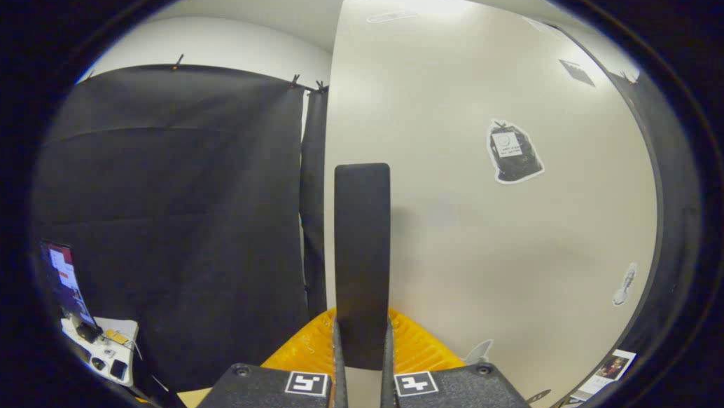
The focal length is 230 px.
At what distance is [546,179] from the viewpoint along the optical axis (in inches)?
4.55

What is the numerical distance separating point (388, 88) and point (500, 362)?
27.9cm

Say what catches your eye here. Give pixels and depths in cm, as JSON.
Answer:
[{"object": "handle", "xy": [362, 263], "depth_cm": 12.1}, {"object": "pale door", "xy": [472, 249], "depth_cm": 13.6}]

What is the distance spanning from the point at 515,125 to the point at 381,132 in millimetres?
107

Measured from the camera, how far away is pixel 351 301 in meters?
0.12

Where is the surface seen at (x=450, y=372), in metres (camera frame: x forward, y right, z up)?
(0.055, 0.033, -0.069)

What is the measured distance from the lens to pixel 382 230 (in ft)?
0.40

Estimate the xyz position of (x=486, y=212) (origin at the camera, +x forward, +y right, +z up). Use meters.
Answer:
(0.134, 0.084, -0.005)

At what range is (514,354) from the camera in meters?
0.10

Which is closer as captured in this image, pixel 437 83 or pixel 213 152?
pixel 437 83

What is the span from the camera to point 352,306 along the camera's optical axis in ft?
0.39

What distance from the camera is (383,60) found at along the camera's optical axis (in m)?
0.18

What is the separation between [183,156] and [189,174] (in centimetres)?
5.6

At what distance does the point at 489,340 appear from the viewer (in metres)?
0.12

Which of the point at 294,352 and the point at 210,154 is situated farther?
the point at 210,154

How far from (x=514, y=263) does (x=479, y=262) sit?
2.6 centimetres

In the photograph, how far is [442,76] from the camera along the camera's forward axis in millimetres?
156

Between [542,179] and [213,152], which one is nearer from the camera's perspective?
[542,179]
